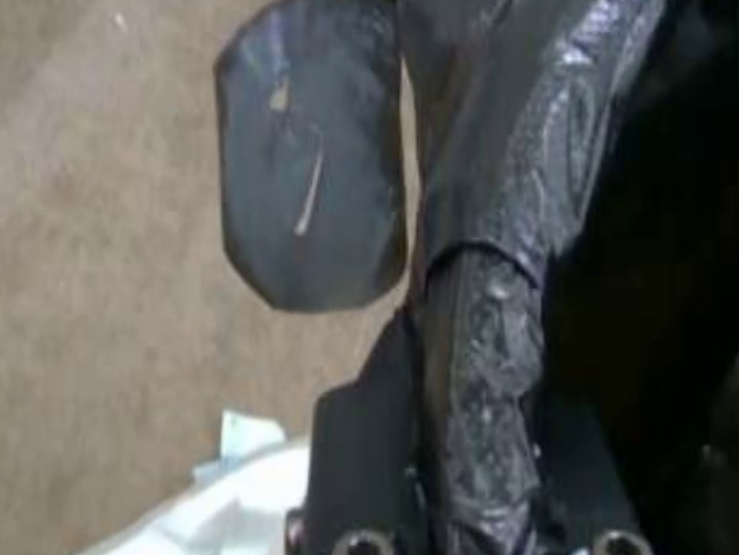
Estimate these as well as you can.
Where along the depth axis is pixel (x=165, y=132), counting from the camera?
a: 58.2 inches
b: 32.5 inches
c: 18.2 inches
b
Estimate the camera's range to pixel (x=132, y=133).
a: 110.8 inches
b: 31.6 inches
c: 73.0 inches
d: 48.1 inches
b
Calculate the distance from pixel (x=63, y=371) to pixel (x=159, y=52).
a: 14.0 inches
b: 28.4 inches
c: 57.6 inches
a
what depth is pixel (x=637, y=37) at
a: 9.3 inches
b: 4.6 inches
b
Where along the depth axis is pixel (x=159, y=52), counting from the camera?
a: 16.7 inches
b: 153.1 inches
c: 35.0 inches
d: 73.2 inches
c
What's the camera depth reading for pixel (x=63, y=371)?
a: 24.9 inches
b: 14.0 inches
a
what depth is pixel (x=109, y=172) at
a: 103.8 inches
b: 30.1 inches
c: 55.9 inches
b
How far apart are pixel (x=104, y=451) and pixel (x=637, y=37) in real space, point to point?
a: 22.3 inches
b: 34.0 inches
a
